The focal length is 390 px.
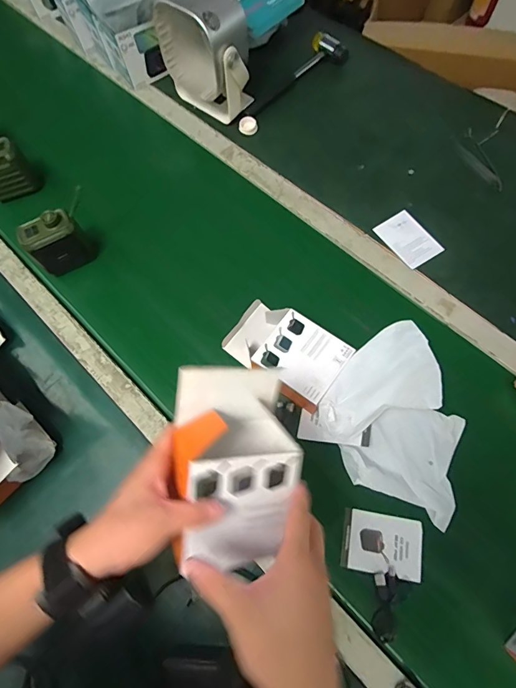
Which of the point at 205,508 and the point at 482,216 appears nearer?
the point at 205,508

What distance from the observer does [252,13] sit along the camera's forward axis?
0.75m

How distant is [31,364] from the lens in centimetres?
63.3

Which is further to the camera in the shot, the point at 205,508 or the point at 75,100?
the point at 75,100

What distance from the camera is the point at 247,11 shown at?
29.48 inches

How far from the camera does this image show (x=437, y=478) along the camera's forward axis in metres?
0.51

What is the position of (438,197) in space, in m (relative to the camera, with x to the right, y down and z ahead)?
(0.312, -0.253, 0.672)

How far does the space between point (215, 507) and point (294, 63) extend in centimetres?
85.8

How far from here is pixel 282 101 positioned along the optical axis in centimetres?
77.2

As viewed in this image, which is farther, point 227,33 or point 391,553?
point 227,33

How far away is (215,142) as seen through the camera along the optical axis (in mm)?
760

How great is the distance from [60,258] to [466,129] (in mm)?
757

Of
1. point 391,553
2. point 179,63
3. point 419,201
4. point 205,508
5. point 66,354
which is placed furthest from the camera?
point 179,63

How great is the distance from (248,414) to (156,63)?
794mm

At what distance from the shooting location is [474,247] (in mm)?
634

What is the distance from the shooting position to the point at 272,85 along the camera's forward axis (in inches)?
30.71

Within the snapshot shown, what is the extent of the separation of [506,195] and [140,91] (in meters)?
0.74

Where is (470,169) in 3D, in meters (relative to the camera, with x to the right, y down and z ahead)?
(0.373, -0.307, 0.683)

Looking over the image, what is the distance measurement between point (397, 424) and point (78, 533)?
1.340 feet

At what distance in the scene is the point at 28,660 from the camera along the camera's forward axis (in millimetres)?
473

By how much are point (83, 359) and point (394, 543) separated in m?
0.52

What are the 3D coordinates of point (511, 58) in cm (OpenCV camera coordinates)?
(75.8, -85.5, 116.4)

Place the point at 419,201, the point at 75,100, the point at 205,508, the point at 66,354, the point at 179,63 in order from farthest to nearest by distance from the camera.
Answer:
1. the point at 75,100
2. the point at 179,63
3. the point at 419,201
4. the point at 66,354
5. the point at 205,508
